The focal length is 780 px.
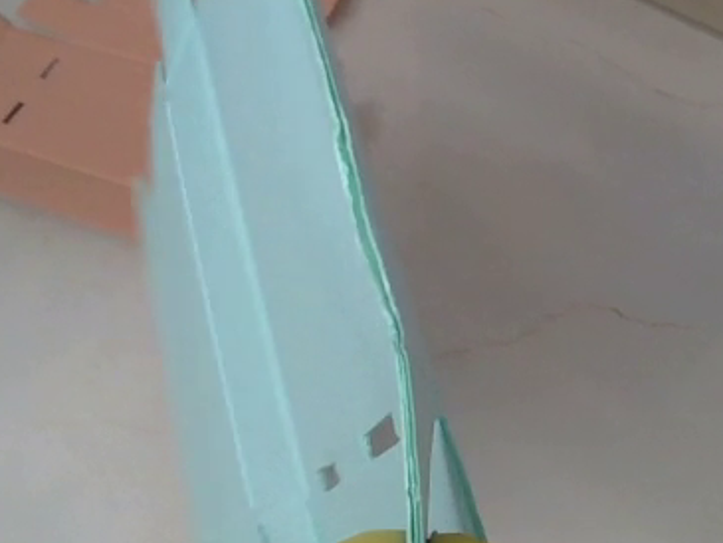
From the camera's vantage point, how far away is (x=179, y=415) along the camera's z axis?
438mm

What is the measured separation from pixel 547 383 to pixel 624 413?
1.77 inches

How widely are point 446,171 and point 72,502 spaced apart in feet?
0.959

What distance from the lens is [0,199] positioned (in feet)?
1.691

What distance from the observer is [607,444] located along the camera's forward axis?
0.413 meters

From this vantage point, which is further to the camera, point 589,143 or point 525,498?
point 589,143

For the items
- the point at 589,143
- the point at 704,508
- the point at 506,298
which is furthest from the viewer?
the point at 589,143

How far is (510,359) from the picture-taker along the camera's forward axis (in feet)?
1.442

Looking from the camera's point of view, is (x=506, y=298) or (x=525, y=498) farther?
(x=506, y=298)

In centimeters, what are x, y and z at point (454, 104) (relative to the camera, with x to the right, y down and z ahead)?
(6.4, -11.3, 52.7)

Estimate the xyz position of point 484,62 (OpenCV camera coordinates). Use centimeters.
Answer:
(8.6, -14.6, 54.2)

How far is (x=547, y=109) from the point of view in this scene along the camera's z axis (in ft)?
1.704

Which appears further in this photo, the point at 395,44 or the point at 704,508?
the point at 395,44

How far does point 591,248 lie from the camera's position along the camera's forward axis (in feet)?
1.538

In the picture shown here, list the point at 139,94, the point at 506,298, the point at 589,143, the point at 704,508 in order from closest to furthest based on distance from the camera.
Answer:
the point at 704,508, the point at 506,298, the point at 589,143, the point at 139,94

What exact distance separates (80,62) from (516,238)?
1.090 feet

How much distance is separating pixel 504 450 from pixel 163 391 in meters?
0.193

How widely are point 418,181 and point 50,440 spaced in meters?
0.265

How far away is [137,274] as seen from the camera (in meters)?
0.482

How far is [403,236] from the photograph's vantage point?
1.581ft

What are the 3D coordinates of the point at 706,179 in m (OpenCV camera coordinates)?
(0.221, -0.059, 0.486)

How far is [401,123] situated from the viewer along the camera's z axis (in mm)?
522

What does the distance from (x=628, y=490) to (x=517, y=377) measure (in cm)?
8.4
